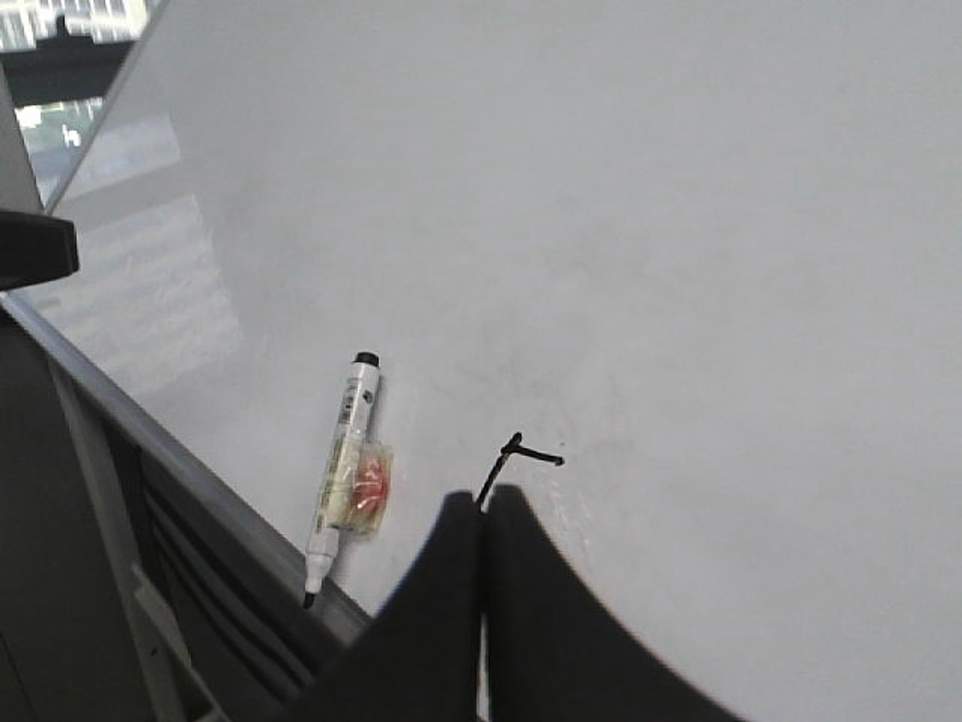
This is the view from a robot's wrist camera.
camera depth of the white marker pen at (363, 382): 0.393 m
